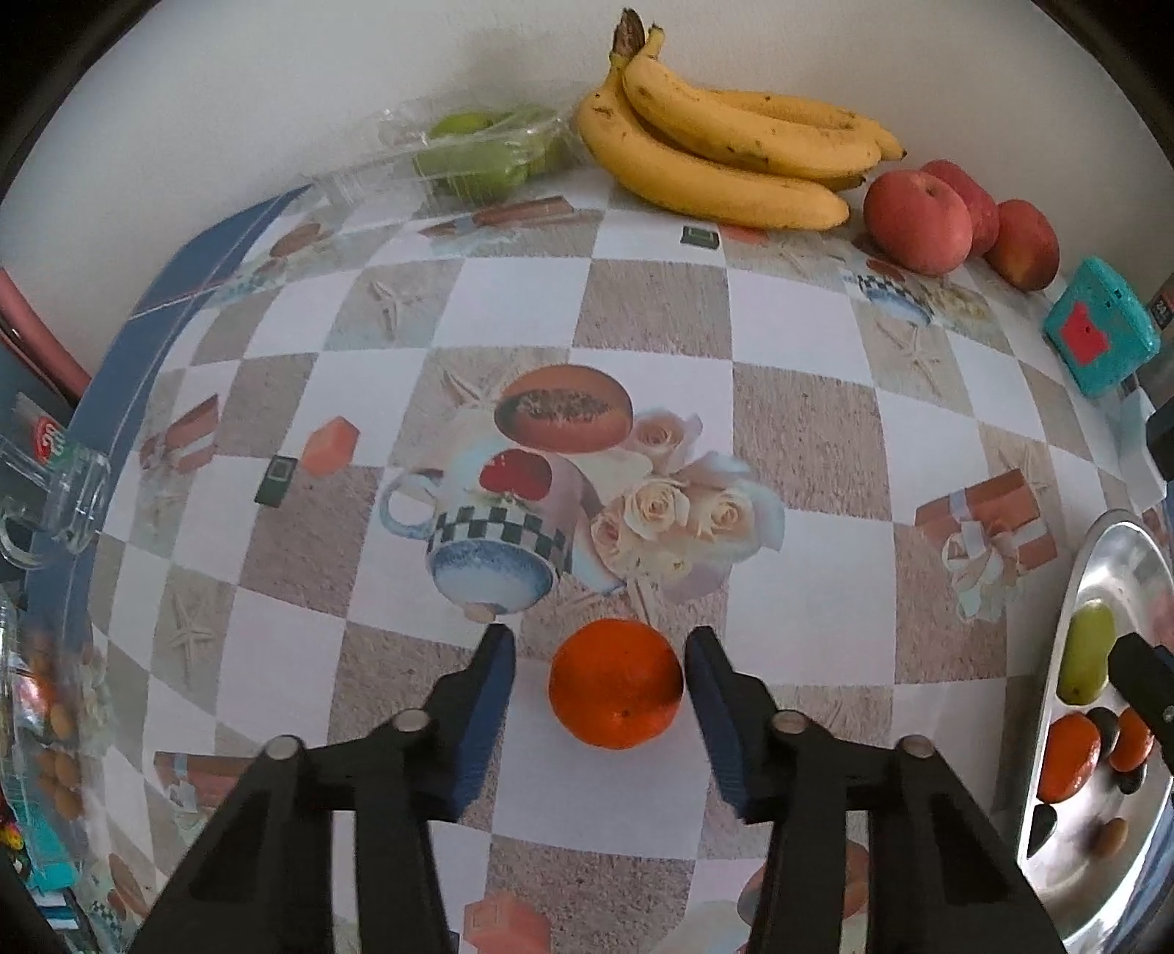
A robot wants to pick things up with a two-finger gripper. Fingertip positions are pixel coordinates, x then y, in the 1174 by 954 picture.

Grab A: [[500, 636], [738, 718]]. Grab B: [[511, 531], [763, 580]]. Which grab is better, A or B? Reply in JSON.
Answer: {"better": "A", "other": "misses"}

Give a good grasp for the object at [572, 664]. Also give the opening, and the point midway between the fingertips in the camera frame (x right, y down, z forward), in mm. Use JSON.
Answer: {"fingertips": [[525, 656], [710, 710]], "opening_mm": 59, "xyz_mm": [7, 51, 129]}

